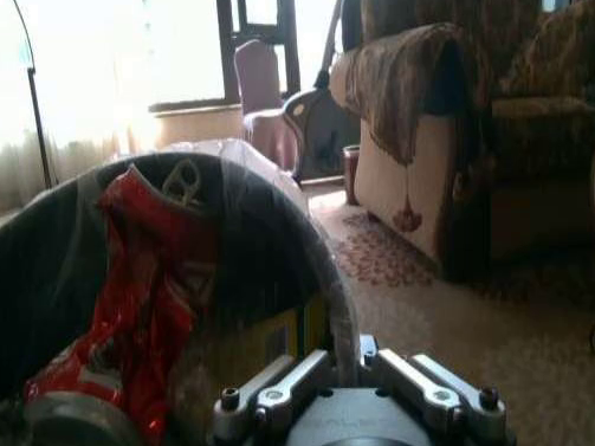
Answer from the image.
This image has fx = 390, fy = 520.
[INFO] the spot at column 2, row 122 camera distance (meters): 3.11
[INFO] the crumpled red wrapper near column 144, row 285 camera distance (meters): 0.23
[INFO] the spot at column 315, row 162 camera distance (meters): 2.95
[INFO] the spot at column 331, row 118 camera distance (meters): 2.92
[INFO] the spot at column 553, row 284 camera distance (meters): 1.25
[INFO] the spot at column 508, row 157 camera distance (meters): 1.26
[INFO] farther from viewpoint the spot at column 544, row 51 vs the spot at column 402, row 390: spot at column 544, row 51
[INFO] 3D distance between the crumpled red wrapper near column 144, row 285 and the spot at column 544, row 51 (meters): 1.89
